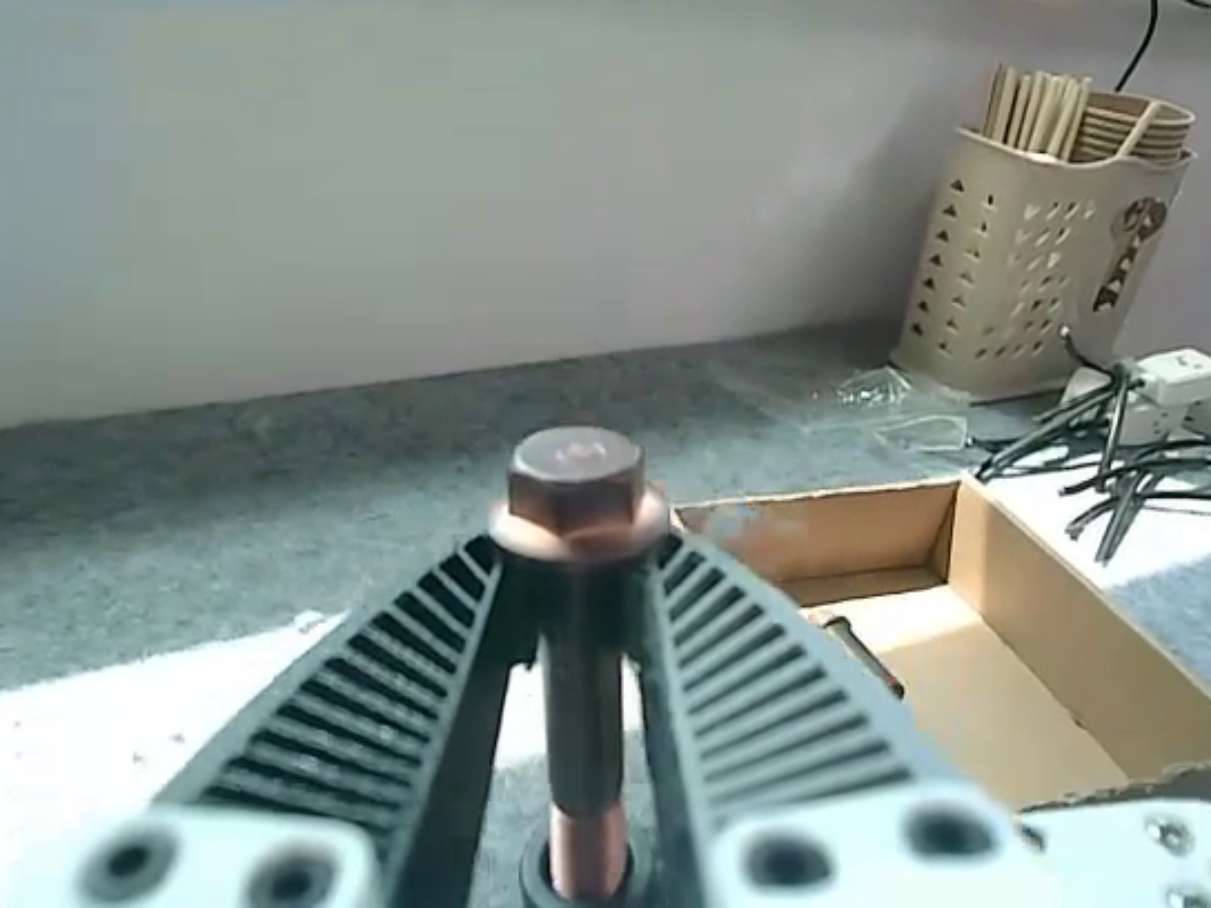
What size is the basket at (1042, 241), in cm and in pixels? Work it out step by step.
Real size ≈ 15.2 cm
Opposite edges: (991, 400), (1069, 164)
Apparent size = √((1069 − 991)² + (400 − 164)²) = 249 px
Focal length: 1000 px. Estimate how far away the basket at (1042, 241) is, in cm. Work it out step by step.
Depth = focal length × real size / apparent size = 1000 × 15.2 / 249 = 61.0 cm
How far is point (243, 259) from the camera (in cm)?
48.3
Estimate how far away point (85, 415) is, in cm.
48.3
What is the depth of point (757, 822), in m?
0.074
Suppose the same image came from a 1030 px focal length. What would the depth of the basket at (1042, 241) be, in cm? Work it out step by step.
Depth = focal length × real size / apparent size = 1030 × 15.2 / 249 = 62.9 cm
